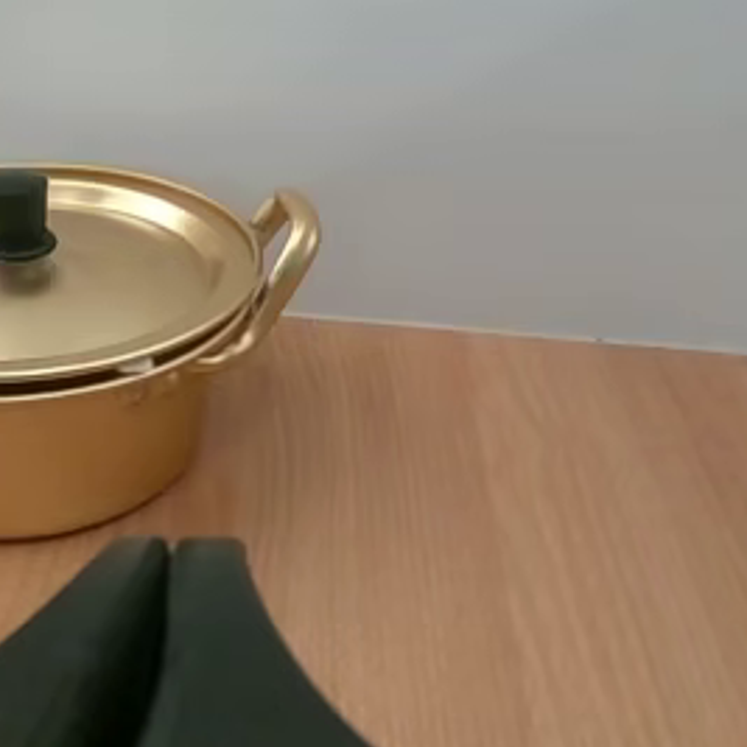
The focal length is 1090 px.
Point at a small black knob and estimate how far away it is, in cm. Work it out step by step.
Location: (12, 214)
Endpoints: (15, 172), (15, 261)
Span in pixels = 261 - 172 = 89 px
True span: about 2.9 cm
Depth = focal length * true span / span in pixels = 1090 * 2.9 / 89 = 35.5 cm
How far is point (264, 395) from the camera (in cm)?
44.3
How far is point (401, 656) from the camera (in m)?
0.32
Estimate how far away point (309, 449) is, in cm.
41.2
